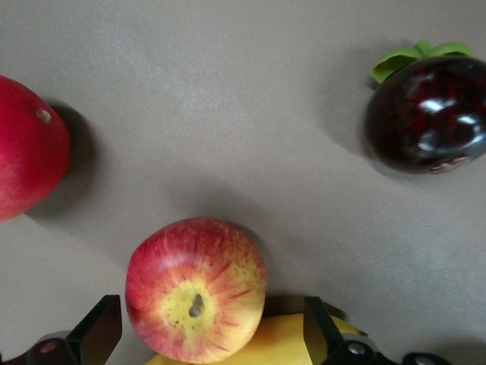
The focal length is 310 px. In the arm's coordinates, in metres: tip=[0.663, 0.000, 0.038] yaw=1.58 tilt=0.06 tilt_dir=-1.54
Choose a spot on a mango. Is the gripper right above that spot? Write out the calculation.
Mango: pixel (13, 144)
Where the gripper would land: (212, 313)
Gap right in the image ≈ -0.091 m
Gap up in the image ≈ 0.091 m
Image right, in the arm's axes = (cos(yaw), sin(yaw)) = (cos(1.58), sin(1.58)) = (-0.009, 1.000)
Image up, in the arm's axes = (-sin(yaw), cos(yaw)) = (-1.000, -0.009)
Move = gap right × image right + gap up × image up = -0.091 × (-0.009, 1.000) + 0.091 × (-1.000, -0.009) = (-0.090, -0.092) m
Goal = tip + move = (0.663, 0.000) + (-0.090, -0.092) = (0.573, -0.092) m
Length of the move = √((-0.090)² + (-0.092)²) = 0.129 m
Lined up (within 0.02 m)? 0.129 ≥ 0.02, so no
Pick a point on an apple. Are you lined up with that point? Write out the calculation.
Apple: pixel (195, 289)
Where the gripper would land: (212, 313)
Gap right in the image ≈ -0.005 m
Gap up in the image ≈ 0.022 m
Image right, in the arm's axes = (cos(yaw), sin(yaw)) = (cos(1.58), sin(1.58)) = (-0.009, 1.000)
Image up, in the arm's axes = (-sin(yaw), cos(yaw)) = (-1.000, -0.009)
Move = gap right × image right + gap up × image up = -0.005 × (-0.009, 1.000) + 0.022 × (-1.000, -0.009) = (-0.022, -0.005) m
Goal = tip + move = (0.663, 0.000) + (-0.022, -0.005) = (0.641, -0.005) m
Length of the move = √((-0.022)² + (-0.005)²) = 0.023 m
Lined up (within 0.02 m)? 0.023 ≥ 0.02, so no
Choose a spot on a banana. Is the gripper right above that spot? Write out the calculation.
Banana: pixel (261, 361)
Where the gripper would land: (212, 313)
Gap right in the image ≈ 0.026 m
Gap up in the image ≈ -0.030 m
Image right, in the arm's axes = (cos(yaw), sin(yaw)) = (cos(1.58), sin(1.58)) = (-0.009, 1.000)
Image up, in the arm's axes = (-sin(yaw), cos(yaw)) = (-1.000, -0.009)
Move = gap right × image right + gap up × image up = 0.026 × (-0.009, 1.000) + (-0.030) × (-1.000, -0.009) = (0.030, 0.026) m
Goal = tip + move = (0.663, 0.000) + (0.030, 0.026) = (0.693, 0.026) m
Length of the move = √(0.030² + 0.026²) = 0.040 m
Lined up (within 0.02 m)? 0.040 ≥ 0.02, so no
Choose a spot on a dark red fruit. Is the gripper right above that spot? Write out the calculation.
Dark red fruit: pixel (428, 112)
Where the gripper would land: (212, 313)
Gap right in the image ≈ 0.102 m
Gap up in the image ≈ 0.099 m
Image right, in the arm's axes = (cos(yaw), sin(yaw)) = (cos(1.58), sin(1.58)) = (-0.009, 1.000)
Image up, in the arm's axes = (-sin(yaw), cos(yaw)) = (-1.000, -0.009)
Move = gap right × image right + gap up × image up = 0.102 × (-0.009, 1.000) + 0.099 × (-1.000, -0.009) = (-0.100, 0.101) m
Goal = tip + move = (0.663, 0.000) + (-0.100, 0.101) = (0.563, 0.101) m
Length of the move = √((-0.100)² + 0.101²) = 0.142 m
Lined up (within 0.02 m)? 0.142 ≥ 0.02, so no
